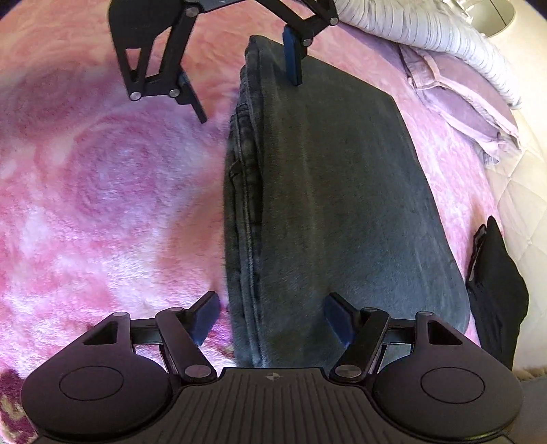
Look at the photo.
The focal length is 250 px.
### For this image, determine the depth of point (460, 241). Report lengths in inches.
Point (460, 241) sits about 13.3 inches away.

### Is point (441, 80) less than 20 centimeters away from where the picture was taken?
No

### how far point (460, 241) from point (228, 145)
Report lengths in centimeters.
roughly 38.1 centimeters

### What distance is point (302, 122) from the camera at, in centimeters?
Depth: 19.0 centimeters.

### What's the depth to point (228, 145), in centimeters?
It's about 19.9 centimeters away.

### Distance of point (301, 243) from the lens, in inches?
Maybe 6.2 inches.

